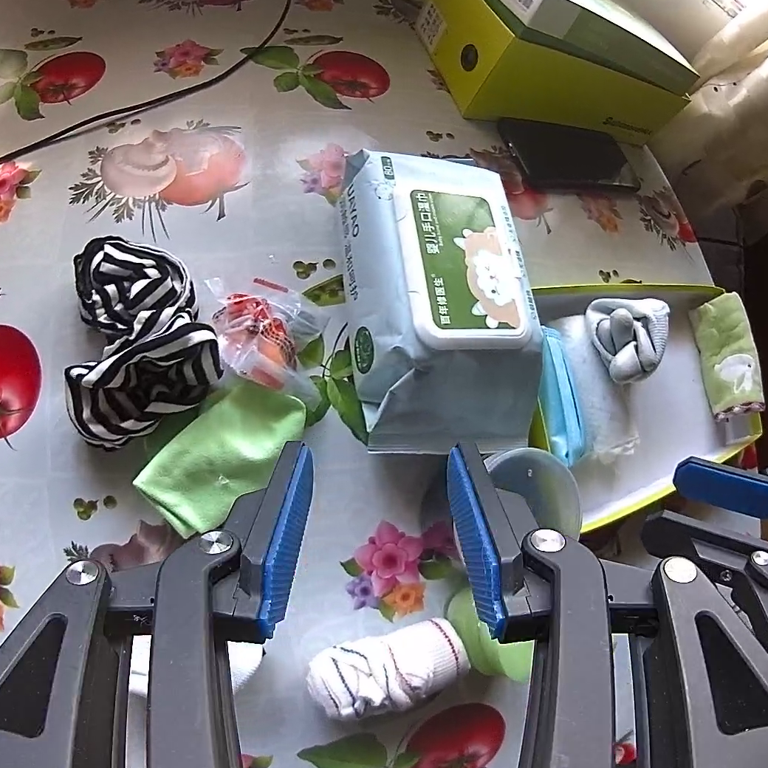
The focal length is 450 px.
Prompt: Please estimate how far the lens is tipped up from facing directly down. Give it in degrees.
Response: 22 degrees.

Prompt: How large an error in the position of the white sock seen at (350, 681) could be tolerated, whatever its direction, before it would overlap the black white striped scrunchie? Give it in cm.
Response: 13.3 cm.

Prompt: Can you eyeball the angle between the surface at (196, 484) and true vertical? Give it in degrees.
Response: 67 degrees.

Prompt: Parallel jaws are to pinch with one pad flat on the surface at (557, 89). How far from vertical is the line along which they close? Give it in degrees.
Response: 89 degrees.

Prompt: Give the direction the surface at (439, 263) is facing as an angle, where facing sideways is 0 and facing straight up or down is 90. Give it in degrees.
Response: 85 degrees.

